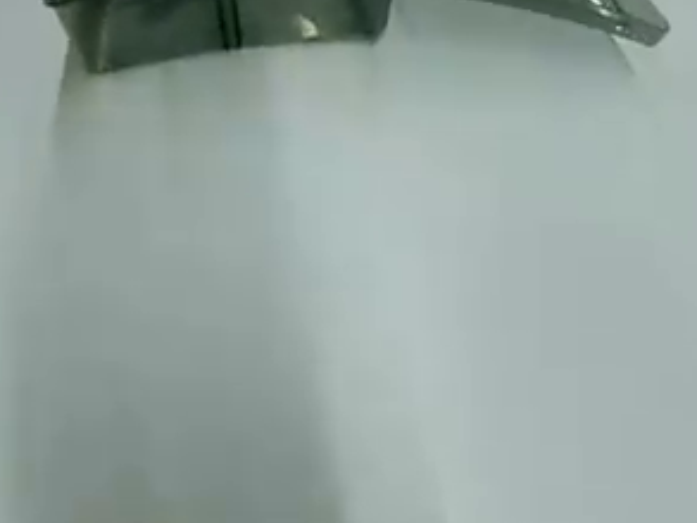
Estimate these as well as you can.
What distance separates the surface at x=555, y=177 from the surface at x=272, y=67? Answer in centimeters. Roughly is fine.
10
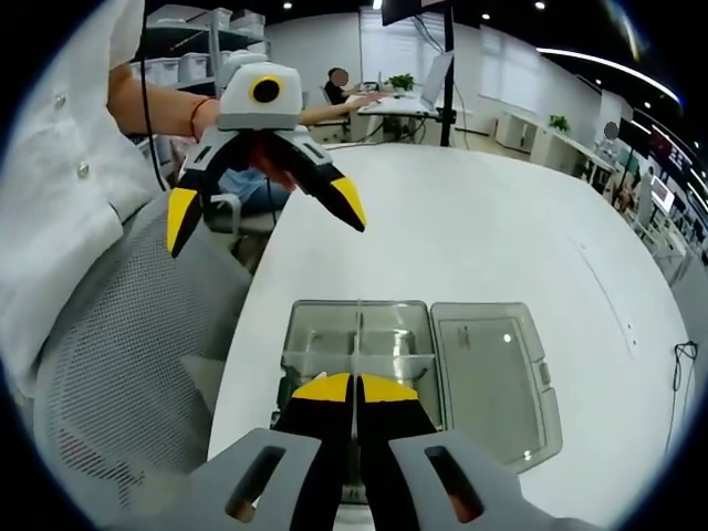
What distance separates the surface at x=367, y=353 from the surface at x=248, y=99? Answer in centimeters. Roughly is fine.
25
